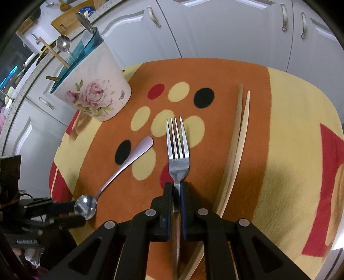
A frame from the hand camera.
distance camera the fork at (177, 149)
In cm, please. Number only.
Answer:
14.4
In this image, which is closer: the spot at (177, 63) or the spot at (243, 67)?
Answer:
spot at (243, 67)
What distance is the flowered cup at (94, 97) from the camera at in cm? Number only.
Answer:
15.5
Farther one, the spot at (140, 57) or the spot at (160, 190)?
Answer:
spot at (140, 57)
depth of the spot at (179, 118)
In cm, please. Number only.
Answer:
15.9
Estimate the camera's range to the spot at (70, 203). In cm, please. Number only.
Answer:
15.1
